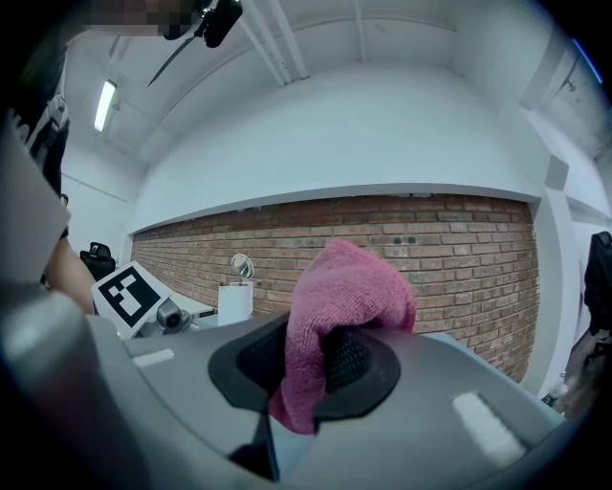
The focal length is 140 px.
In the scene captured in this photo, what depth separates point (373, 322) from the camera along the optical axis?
0.076 meters

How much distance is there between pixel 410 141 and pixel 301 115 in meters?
0.703

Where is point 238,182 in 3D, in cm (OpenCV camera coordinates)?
(-43.8, -36.5, 81.2)

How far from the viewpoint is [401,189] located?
58.0cm

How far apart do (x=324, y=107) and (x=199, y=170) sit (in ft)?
3.714

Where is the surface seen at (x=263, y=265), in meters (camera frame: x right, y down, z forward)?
(-0.259, 0.141, 0.794)

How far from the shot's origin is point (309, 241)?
744mm

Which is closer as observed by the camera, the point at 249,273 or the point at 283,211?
the point at 249,273

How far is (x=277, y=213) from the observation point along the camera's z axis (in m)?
0.836

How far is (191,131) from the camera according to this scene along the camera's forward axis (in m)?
1.418

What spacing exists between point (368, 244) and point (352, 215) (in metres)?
0.166

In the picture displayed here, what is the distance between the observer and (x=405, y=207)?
0.634 m

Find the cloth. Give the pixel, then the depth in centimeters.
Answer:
[340, 316], 7.3 centimeters

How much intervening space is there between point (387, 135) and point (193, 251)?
5.185 feet

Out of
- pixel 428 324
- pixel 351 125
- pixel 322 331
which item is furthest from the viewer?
pixel 351 125

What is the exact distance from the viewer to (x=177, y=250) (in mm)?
1124

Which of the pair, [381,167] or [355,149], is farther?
[355,149]

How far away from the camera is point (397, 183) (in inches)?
21.38
